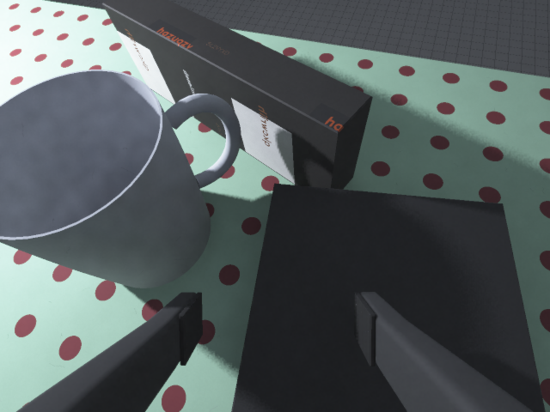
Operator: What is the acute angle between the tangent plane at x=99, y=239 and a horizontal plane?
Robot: 88 deg.
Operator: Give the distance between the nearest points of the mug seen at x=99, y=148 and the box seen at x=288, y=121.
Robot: 11 millimeters.
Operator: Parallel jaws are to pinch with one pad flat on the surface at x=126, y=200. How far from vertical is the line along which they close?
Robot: 89 deg.
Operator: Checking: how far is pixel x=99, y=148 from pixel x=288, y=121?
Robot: 126 millimeters.
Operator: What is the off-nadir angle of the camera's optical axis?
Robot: 29 deg.
